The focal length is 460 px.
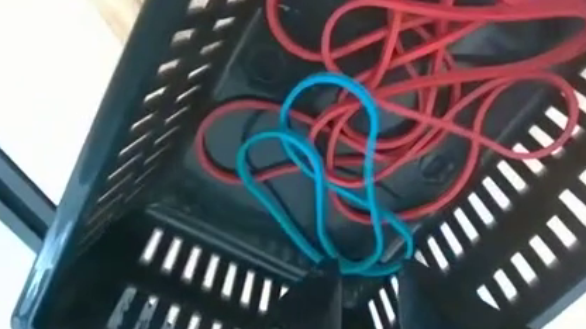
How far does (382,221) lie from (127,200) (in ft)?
0.261

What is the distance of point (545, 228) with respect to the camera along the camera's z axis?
0.384 feet

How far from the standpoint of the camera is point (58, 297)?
0.115 m

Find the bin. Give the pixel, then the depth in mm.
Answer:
[142,208], 149 mm

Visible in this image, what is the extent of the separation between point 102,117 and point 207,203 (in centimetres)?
7.1

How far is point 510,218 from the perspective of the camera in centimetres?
12.8

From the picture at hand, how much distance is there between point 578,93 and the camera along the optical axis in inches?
4.93

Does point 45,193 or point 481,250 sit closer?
point 481,250

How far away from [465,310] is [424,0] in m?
0.083

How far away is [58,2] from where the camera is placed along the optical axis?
0.428ft

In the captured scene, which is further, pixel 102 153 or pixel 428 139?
pixel 428 139

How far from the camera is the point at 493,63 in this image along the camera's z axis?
13.0 centimetres

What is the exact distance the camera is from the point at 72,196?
9.4 cm

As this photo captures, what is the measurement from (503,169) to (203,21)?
9.8 cm

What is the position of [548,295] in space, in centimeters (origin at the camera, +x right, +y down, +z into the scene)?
(6.5, 3.3, 10.9)

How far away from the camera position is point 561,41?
0.414 feet

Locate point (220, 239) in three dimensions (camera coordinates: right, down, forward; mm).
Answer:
(-25, 26, 160)

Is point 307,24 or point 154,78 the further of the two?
point 307,24
